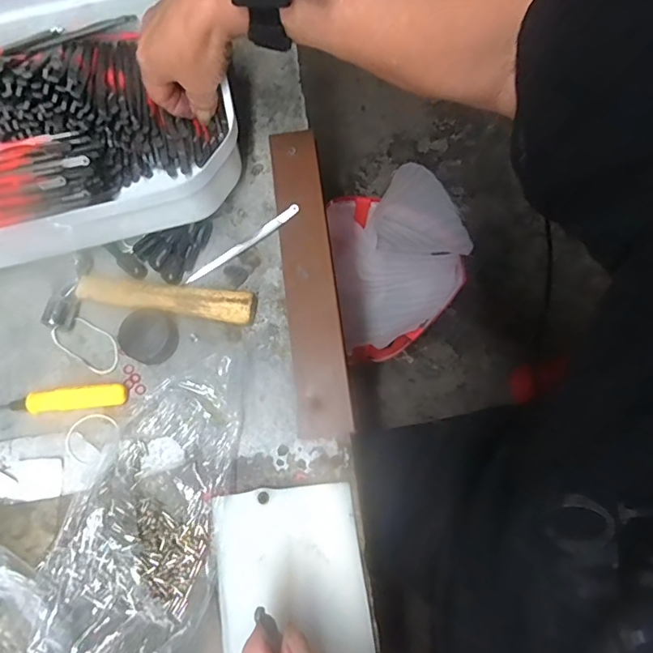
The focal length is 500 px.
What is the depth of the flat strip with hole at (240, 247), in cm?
39.5
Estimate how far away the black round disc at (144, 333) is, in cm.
37.5
